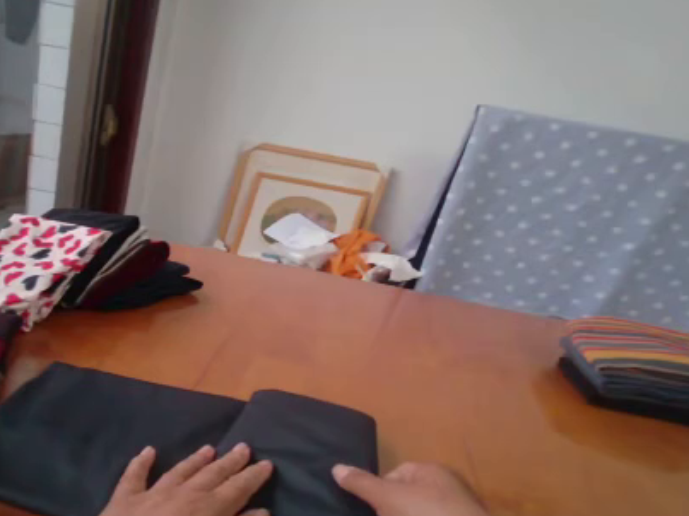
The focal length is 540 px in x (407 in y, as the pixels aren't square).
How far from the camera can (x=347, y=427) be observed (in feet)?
1.64

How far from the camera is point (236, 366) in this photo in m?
0.63

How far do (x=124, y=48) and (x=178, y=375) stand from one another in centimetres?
128.6

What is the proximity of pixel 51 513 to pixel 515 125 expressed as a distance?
1.50m

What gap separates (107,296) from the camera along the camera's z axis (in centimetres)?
74.0

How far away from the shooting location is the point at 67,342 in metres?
0.62

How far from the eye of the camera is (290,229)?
5.656 ft

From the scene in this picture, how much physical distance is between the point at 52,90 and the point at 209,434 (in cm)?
149.7

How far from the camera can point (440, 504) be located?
0.35m

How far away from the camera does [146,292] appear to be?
783 mm

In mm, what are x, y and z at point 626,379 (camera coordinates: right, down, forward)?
(353, 207, 740)

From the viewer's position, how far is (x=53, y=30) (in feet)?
4.52

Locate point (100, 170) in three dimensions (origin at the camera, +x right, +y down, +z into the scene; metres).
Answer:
(-0.720, -0.341, 1.535)

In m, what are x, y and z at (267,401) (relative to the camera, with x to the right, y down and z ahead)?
(-0.077, 0.188, 0.525)

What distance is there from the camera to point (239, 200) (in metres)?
1.80
